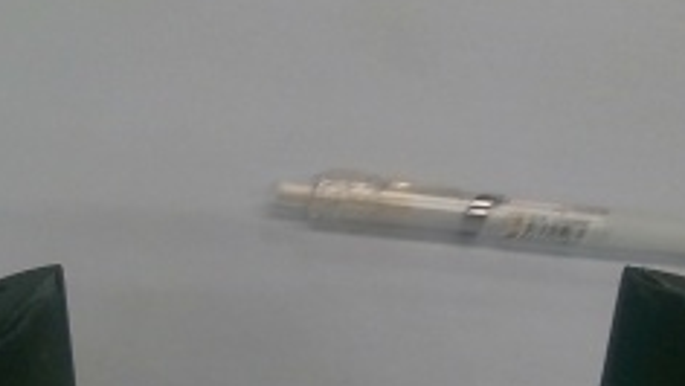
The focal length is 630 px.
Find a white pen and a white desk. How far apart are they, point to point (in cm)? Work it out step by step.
White pen: pixel (506, 222), depth: about 18.3 cm
White desk: pixel (137, 71), depth: about 19.9 cm
Gap across the image: about 12.1 cm
Depth gap = 19.9 - 18.3 = 1.6 cm
Total distance = sqrt(gap across the image^2 + depth gap^2) = sqrt(12.1^2 + 1.6^2) = 12.2 cm
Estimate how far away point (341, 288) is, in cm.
16.2
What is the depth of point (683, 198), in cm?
20.9
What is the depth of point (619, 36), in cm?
26.8
